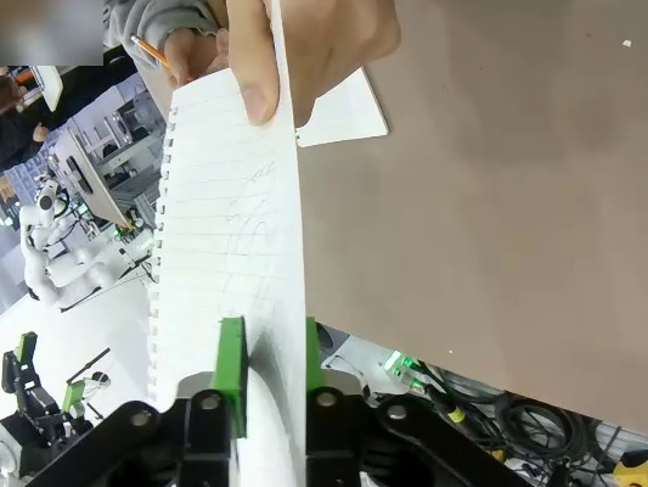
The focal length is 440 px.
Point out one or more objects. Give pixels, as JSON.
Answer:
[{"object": "lined paper sheet", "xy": [235, 272]}]

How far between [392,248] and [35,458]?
492 millimetres

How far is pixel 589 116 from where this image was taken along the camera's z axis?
24.5cm

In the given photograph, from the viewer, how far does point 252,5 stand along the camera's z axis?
6.77 inches

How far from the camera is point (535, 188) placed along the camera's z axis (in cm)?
31.3

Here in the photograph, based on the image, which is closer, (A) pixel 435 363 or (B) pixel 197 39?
(B) pixel 197 39

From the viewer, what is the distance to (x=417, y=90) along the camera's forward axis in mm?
339

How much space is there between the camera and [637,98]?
0.211 meters

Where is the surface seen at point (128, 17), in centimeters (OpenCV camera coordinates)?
(-24.9, -29.1, 47.9)

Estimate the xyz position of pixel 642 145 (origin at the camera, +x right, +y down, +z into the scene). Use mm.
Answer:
(203, -62, 225)

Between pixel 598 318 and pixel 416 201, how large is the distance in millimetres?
205

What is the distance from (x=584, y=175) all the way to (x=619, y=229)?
0.160 ft

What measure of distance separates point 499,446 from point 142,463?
3.109ft

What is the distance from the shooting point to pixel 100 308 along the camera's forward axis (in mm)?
2663

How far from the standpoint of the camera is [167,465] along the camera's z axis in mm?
93

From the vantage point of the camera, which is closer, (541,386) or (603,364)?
(603,364)

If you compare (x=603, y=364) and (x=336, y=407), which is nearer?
(x=336, y=407)

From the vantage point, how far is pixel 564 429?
648mm
